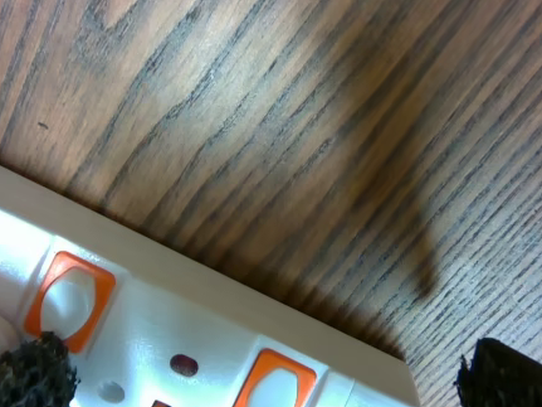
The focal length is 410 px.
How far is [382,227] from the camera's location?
0.107 metres

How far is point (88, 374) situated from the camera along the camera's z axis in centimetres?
10.0

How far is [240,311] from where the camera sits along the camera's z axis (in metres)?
0.103

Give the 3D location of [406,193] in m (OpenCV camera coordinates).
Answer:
(0.034, -0.003, 0.103)

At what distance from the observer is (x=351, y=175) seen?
103 millimetres

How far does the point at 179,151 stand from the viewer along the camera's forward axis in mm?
106

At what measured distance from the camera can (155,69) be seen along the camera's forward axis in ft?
0.327

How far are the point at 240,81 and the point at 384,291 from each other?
6.8cm

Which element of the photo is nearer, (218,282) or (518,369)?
(518,369)

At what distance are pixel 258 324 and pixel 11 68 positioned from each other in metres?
0.090

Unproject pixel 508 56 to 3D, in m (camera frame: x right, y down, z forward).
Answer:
(0.053, -0.033, 0.091)

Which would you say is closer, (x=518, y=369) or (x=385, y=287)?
(x=518, y=369)

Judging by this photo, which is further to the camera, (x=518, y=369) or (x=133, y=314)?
(x=133, y=314)

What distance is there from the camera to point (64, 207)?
0.351 feet

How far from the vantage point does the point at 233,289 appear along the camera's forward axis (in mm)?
110

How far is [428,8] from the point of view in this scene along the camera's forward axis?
8.9cm

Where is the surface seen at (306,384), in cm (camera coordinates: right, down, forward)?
(0.9, 4.4, 9.9)

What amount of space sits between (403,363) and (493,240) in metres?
0.043

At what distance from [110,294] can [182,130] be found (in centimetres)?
4.4

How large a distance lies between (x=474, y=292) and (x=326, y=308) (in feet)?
0.133

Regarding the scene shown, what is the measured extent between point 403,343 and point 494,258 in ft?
0.115
